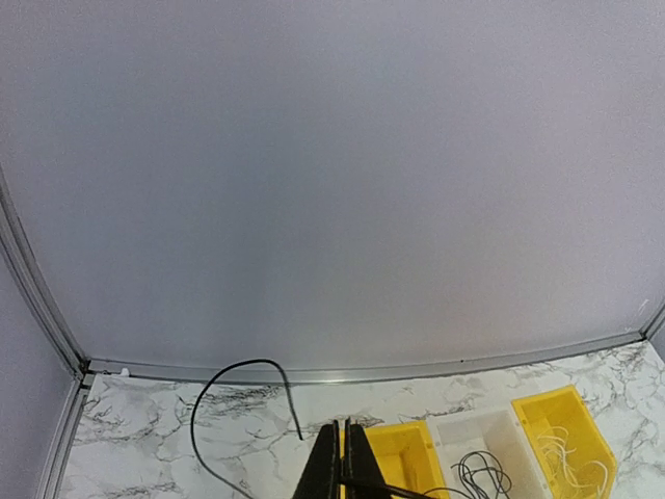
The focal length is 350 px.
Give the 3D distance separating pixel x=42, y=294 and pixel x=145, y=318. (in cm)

17 cm.

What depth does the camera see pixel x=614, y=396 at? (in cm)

46 cm.

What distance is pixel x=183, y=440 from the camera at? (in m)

0.38 m.

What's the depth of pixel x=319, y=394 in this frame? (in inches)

18 in.

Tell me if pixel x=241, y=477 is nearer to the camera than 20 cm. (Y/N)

N.

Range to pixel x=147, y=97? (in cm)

27 cm.

